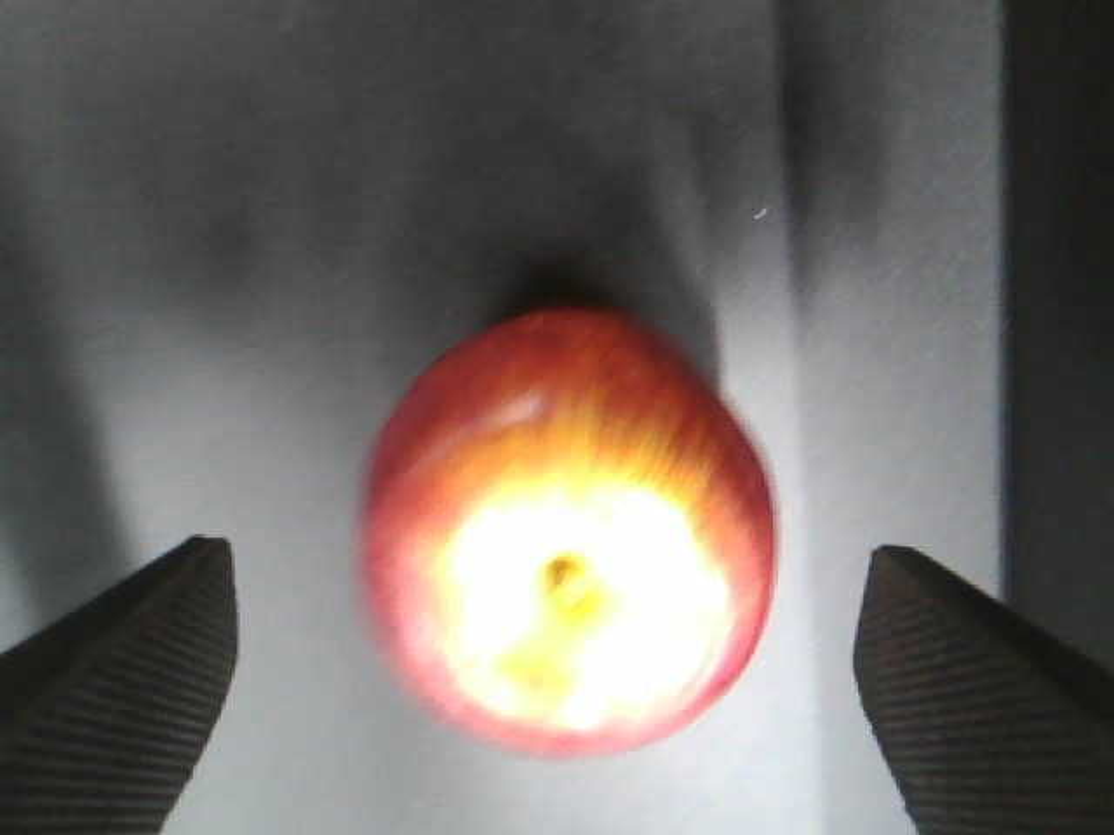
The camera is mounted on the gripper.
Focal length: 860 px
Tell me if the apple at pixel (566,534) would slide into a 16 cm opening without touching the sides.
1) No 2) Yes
2
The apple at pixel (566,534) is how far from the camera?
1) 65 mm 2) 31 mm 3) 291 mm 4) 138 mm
4
